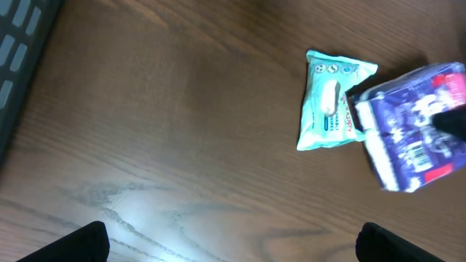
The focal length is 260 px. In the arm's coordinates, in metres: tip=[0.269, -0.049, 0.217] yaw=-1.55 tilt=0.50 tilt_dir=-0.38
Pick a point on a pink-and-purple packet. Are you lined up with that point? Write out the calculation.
Pink-and-purple packet: pixel (418, 153)
Going straight down, the gripper lands at: (192, 171)
Offset right in the image ≈ 0.266 m
Offset up in the image ≈ 0.025 m
Image right, in the arm's axes = (cos(yaw), sin(yaw)) = (cos(-1.55), sin(-1.55)) = (0.021, -1.000)
Image up, in the arm's axes = (-sin(yaw), cos(yaw)) = (1.000, 0.021)
Move = offset right · image right + offset up · image up = 0.266 · (0.021, -1.000) + 0.025 · (1.000, 0.021) = (0.031, -0.265) m
New position = tip + move = (0.269, -0.049) + (0.031, -0.265) = (0.300, -0.314) m
Length of the move = √(0.031² + (-0.265)²) = 0.267 m
Lined up (within 0.02 m)? 0.267 ≥ 0.02, so no
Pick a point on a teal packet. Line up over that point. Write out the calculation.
Teal packet: pixel (338, 72)
Going straight down, the gripper lands at: (192, 171)
Offset right in the image ≈ 0.185 m
Offset up in the image ≈ 0.129 m
Image right, in the arm's axes = (cos(yaw), sin(yaw)) = (cos(-1.55), sin(-1.55)) = (0.021, -1.000)
Image up, in the arm's axes = (-sin(yaw), cos(yaw)) = (1.000, 0.021)
Move = offset right · image right + offset up · image up = 0.185 · (0.021, -1.000) + 0.129 · (1.000, 0.021) = (0.133, -0.182) m
New position = tip + move = (0.269, -0.049) + (0.133, -0.182) = (0.402, -0.231) m
Length of the move = √(0.133² + (-0.182)²) = 0.225 m
Lined up before moving (within 0.02 m)? 0.225 ≥ 0.02, so no
